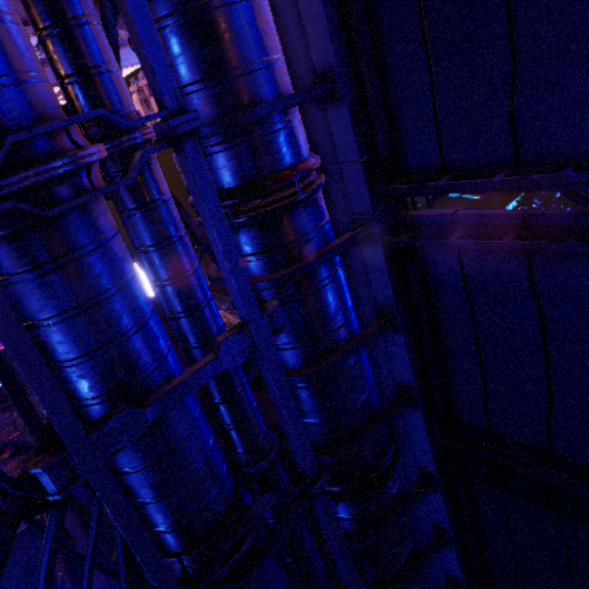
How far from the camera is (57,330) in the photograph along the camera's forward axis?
415 cm

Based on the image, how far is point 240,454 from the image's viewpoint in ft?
22.5

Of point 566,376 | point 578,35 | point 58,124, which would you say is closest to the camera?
point 58,124

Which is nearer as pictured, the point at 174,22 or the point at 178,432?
the point at 174,22

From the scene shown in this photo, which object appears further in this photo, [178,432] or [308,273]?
[308,273]

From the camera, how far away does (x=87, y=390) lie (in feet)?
14.6

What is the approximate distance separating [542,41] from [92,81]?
4.55 meters

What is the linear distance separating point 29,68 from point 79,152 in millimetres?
837

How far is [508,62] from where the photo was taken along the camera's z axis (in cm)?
440

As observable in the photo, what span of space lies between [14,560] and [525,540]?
15404 millimetres

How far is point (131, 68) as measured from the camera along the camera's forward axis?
13.8m

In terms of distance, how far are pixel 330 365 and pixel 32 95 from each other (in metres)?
4.72

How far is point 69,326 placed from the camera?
13.7 feet

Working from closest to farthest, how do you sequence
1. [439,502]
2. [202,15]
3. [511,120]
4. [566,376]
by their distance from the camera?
1. [202,15]
2. [511,120]
3. [566,376]
4. [439,502]

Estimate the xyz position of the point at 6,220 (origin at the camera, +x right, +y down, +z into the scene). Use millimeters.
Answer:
(-2475, -639, 3604)

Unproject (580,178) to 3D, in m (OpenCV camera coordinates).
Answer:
(2.72, -1.13, 4.28)

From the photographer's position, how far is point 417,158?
5.63 m

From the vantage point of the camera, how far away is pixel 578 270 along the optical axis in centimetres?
508

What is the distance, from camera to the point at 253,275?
19.2 feet

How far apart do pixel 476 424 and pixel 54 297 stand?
6.59m

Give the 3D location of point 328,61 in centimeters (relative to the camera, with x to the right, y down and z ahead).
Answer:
(41, -289, 523)

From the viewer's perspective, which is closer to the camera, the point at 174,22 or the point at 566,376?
the point at 174,22

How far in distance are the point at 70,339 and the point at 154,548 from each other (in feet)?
7.97
